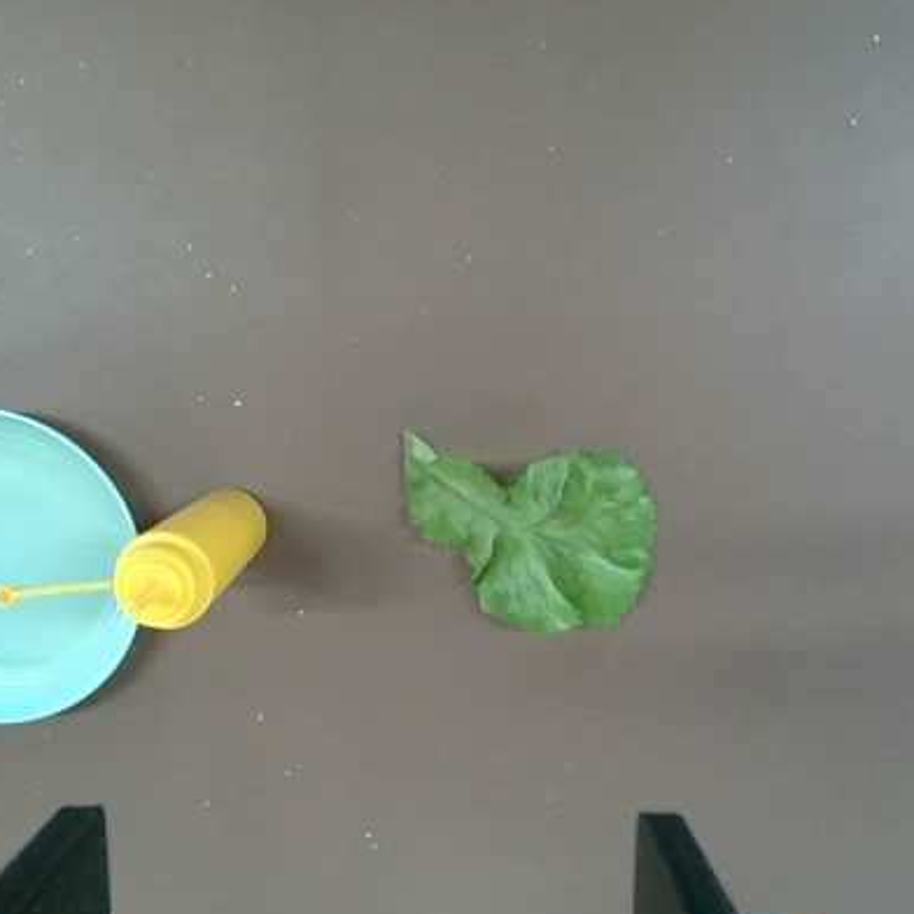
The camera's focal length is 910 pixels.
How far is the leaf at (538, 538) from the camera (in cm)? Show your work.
Physical span ≈ 14.2 cm
Edge pixels: (421, 527), (651, 549)
Apparent span = √((651 − 421)² + (549 − 527)²) = 231 px
Depth = focal length × physical span / apparent span = 910 × 14.2 / 231 = 55.9 cm
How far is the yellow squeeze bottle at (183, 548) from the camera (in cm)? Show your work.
Physical span ≈ 4.3 cm
Edge pixels: (159, 524), (223, 588)
Apparent span = √((223 − 159)² + (588 − 524)²) = 91 px
Depth = focal length × physical span / apparent span = 910 × 4.3 / 91 = 43.0 cm
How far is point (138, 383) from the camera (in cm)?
54.9
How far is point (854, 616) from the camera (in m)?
0.56
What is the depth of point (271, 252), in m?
0.53
